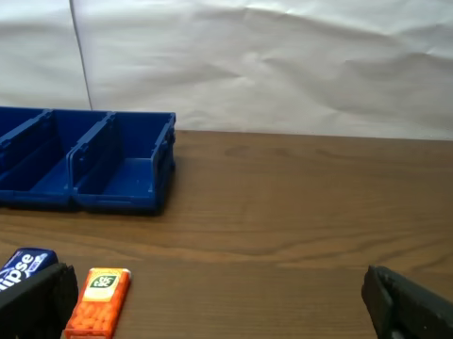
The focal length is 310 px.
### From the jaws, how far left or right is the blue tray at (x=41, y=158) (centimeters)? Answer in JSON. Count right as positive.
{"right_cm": -27}

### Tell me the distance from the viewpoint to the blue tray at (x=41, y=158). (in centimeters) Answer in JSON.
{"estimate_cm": 44}

